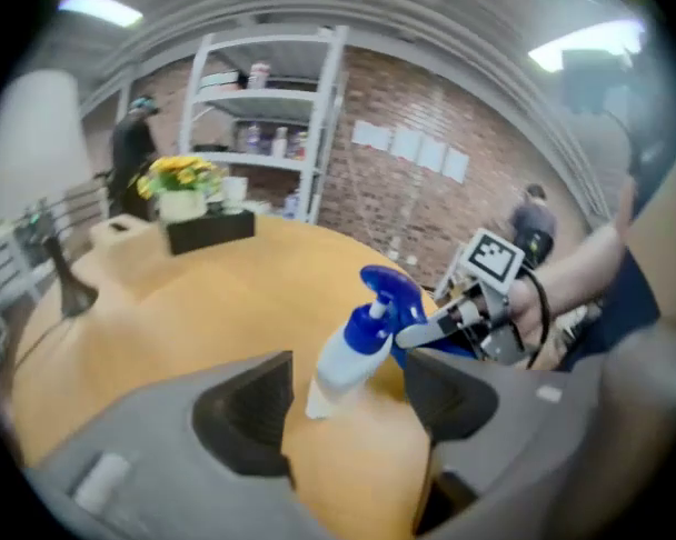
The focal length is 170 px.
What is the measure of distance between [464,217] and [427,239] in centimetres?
48.9

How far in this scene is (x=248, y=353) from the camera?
0.19 metres

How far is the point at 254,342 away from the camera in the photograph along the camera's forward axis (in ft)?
0.68

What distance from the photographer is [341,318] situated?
29.2 centimetres

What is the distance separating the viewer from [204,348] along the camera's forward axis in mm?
175

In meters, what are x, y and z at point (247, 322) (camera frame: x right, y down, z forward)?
(-0.138, 0.080, 0.232)

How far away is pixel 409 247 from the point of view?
1682 mm

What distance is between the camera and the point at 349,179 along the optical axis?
1.40 metres

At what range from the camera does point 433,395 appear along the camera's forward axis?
5.8 centimetres

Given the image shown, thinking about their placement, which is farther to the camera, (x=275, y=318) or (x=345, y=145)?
(x=345, y=145)

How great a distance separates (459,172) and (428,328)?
1.86 metres

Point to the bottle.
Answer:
[345,361]

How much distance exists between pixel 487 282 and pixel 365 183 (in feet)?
4.92

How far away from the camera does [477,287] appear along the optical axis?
0.16 meters

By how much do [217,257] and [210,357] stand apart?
10.45 inches

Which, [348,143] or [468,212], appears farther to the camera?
[468,212]

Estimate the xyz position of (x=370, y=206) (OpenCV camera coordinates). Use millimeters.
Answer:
(308, -606, 1508)

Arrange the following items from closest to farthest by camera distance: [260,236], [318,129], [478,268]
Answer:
[478,268]
[260,236]
[318,129]
